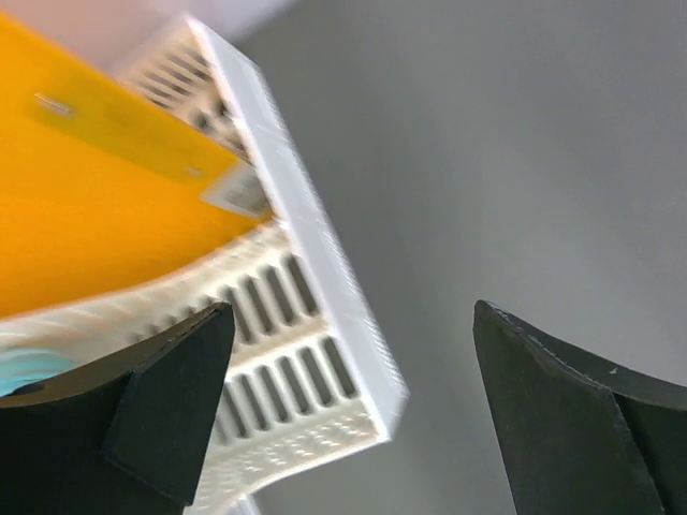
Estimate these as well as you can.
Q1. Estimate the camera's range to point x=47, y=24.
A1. 29.0 cm

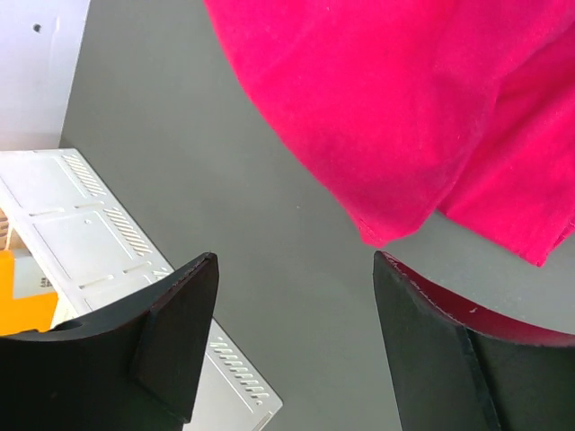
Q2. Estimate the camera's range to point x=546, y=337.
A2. 6.1 cm

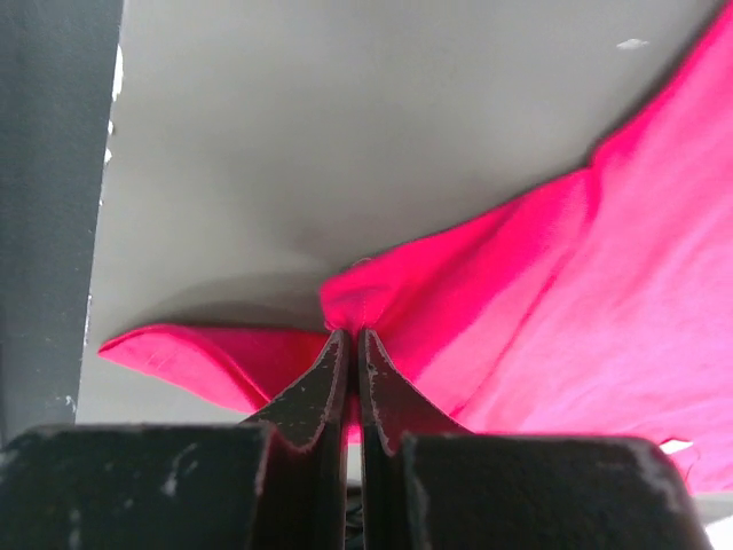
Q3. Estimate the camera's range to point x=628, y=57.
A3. 12.5 cm

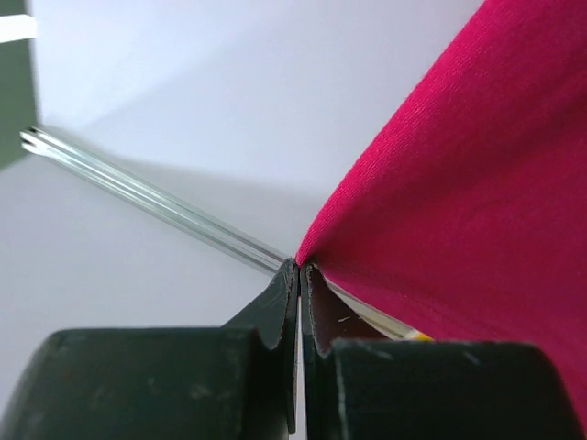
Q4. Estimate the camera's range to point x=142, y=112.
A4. 49.6 cm

